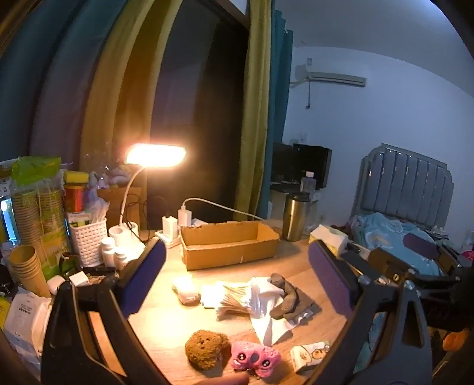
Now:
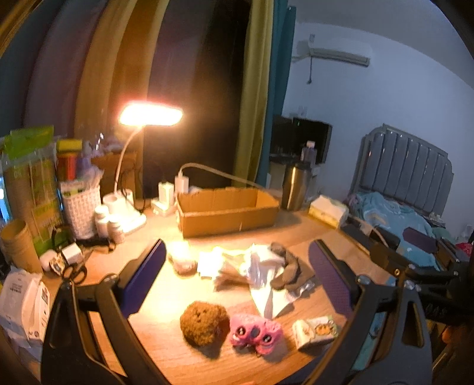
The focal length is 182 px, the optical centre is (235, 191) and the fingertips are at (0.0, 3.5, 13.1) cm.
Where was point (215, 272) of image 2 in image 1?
[217, 303]
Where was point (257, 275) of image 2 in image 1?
[258, 305]
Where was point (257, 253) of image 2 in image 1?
[257, 285]
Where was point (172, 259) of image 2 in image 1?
[177, 290]
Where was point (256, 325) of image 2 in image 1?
[256, 351]
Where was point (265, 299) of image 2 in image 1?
[264, 327]
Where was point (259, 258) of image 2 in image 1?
[259, 289]
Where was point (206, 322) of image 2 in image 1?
[209, 348]
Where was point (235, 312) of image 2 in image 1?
[236, 340]
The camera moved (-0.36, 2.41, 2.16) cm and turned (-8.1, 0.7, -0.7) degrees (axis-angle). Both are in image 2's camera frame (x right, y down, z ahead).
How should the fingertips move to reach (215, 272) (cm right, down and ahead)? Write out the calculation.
In image 1: (217, 303)
Lens distortion: too large to triangulate
Depth ≈ 29.2 cm
Right of the camera ≈ -3.5 cm
Down from the camera ≈ 13.9 cm
Offset = (right, down, depth) − fingertips = (-3.5, 13.9, 29.2) − (0.0, 3.5, 13.1) = (-3.5, 10.4, 16.1) cm
Would closing now pinch that exact spot? no
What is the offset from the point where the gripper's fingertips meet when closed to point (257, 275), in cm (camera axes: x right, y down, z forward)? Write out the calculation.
In image 1: (258, 305)
Lens distortion: too large to triangulate
Depth ≈ 30.8 cm
Right of the camera ≈ 4.1 cm
Down from the camera ≈ 15.4 cm
Offset = (right, down, depth) − fingertips = (4.1, 15.4, 30.8) − (0.0, 3.5, 13.1) = (4.1, 11.9, 17.7) cm
Would closing now pinch that exact spot? no
